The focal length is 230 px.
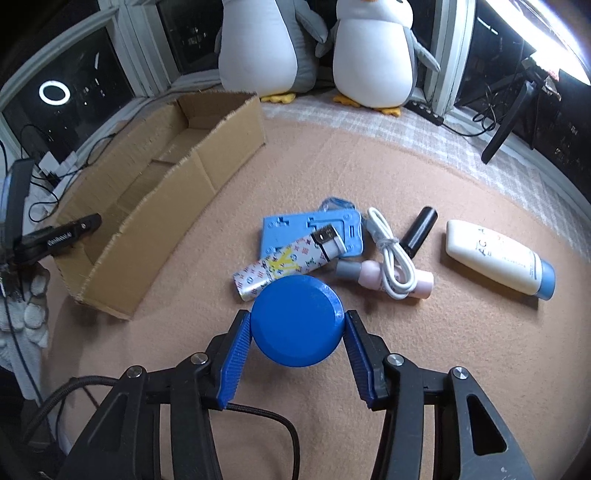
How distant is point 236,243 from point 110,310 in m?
0.127

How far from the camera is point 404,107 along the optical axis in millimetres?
285

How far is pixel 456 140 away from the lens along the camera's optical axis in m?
0.242

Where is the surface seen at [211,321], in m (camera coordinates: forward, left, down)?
(0.161, 0.065, 0.049)

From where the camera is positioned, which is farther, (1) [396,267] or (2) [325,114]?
(2) [325,114]

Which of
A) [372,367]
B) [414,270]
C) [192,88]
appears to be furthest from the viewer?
[192,88]

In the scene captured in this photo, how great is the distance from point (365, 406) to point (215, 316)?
0.415 ft

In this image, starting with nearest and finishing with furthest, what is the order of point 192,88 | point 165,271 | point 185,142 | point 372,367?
1. point 372,367
2. point 165,271
3. point 185,142
4. point 192,88

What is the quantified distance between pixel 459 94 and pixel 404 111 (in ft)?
0.409

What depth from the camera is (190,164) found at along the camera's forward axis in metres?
0.160

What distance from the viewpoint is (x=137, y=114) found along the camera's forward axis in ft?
1.326

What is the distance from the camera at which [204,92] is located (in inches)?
8.80

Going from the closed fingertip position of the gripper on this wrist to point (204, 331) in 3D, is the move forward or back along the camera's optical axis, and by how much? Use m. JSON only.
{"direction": "forward", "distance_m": 0.028}

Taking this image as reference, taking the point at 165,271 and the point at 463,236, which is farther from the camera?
the point at 165,271

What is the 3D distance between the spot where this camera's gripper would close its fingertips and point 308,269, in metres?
0.037

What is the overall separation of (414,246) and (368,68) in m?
0.244

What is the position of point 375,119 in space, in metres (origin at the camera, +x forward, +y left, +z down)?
(0.266, -0.112, -0.194)

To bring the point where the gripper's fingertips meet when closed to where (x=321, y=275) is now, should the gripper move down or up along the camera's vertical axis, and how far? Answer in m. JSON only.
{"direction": "up", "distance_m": 0.023}

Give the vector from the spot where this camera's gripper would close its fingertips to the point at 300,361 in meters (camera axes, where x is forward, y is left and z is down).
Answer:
(-0.025, -0.001, 0.016)

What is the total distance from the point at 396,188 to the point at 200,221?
0.193 metres

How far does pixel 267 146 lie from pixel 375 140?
130mm

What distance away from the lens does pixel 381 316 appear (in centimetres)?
15.1

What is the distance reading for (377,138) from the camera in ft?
0.790

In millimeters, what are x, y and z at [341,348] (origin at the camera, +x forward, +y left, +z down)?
(144, -30, 63)

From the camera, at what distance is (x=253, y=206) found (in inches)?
8.07

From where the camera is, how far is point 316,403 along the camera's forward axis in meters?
0.129

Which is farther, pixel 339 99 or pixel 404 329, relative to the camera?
pixel 339 99
